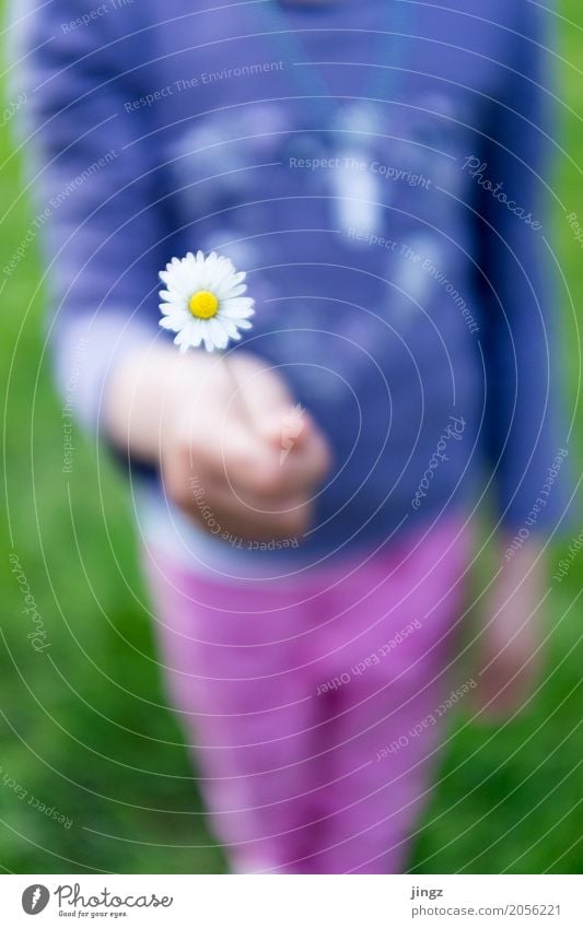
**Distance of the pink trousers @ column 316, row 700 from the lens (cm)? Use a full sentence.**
The distance between the lens and the pink trousers @ column 316, row 700 is 140.7 cm.

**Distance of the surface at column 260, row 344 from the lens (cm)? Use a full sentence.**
The distance between the lens and the surface at column 260, row 344 is 134.2 cm.

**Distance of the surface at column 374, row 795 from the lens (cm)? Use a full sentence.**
The distance between the lens and the surface at column 374, row 795 is 145.8 cm.

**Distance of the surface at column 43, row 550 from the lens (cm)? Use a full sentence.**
The distance between the lens and the surface at column 43, row 550 is 163.3 cm.

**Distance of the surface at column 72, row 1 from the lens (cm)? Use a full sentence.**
The distance between the lens and the surface at column 72, row 1 is 131.2 cm.

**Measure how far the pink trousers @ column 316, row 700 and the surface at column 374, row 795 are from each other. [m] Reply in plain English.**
Straight-line distance, the pink trousers @ column 316, row 700 to the surface at column 374, row 795: 0.101 m.

